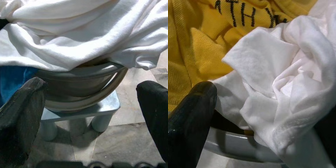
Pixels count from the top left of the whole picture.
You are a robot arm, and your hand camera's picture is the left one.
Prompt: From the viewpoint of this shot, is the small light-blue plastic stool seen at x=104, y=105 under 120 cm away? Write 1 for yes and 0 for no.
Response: 1

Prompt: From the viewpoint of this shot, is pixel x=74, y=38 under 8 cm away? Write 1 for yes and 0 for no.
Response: 0

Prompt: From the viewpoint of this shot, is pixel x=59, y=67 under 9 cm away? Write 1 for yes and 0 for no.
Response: 0

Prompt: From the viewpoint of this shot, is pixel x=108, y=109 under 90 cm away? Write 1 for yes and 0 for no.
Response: 1

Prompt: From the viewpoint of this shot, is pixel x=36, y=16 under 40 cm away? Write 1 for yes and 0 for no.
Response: 1

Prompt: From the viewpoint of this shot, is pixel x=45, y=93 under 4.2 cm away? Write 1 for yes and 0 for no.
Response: 0

